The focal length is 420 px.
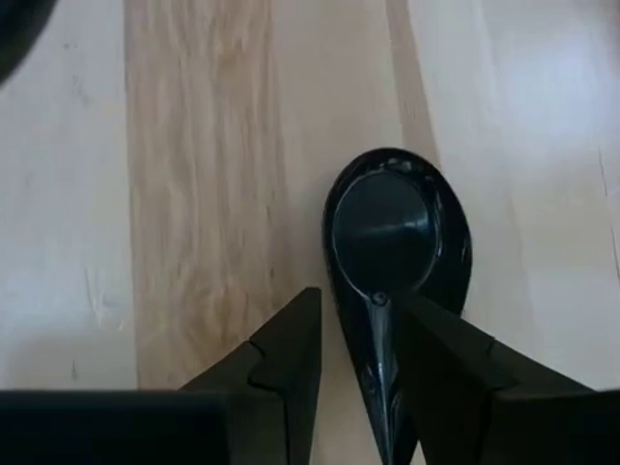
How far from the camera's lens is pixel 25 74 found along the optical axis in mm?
120

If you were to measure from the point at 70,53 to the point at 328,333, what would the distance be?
0.374ft

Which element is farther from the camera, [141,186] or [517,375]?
[141,186]

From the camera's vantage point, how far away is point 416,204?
0.434 feet

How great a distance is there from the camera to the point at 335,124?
0.467 ft

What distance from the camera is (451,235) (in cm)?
13.2

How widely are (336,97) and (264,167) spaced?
36 millimetres

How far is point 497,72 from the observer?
0.537 ft

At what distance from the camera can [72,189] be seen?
0.119 meters

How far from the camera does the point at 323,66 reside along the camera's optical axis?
0.145 metres

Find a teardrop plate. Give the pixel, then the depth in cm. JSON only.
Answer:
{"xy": [386, 252], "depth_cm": 12.6}

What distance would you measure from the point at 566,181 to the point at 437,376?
12.8 centimetres

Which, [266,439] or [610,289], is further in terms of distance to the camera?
[610,289]

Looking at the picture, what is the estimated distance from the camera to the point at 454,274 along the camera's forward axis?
128 mm

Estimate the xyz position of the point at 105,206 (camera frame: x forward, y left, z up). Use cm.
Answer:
(12.0, 5.8, 0.8)

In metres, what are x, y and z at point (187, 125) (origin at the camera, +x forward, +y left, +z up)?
(0.130, 0.037, 0.033)

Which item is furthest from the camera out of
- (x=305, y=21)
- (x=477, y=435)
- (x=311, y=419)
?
(x=305, y=21)
